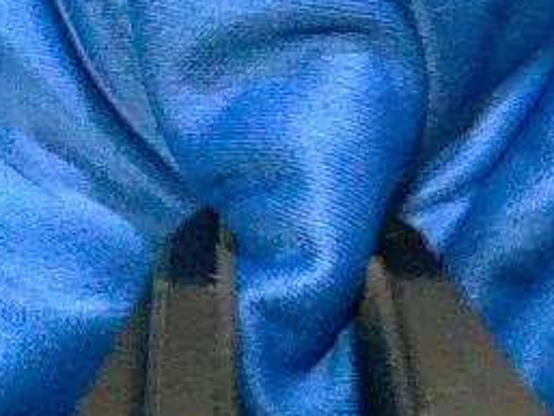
Query: If I'm looking through this camera, how far away is the spot at 149,117 in inches?
Result: 3.8
Query: checking depth order, the spot at 160,367 or the spot at 539,82 nearer the camera?
Result: spot at 160,367
Query: Check whether the distance from the camera to the spot at 496,188 exceeds 2 in. Yes or no?
Result: yes
Query: need distance the spot at 496,188 to the spot at 160,367
I need it in inches.
Result: 2.0
Query: From where this photo was taken, how far away is the spot at 483,361 in inches?
Result: 3.1
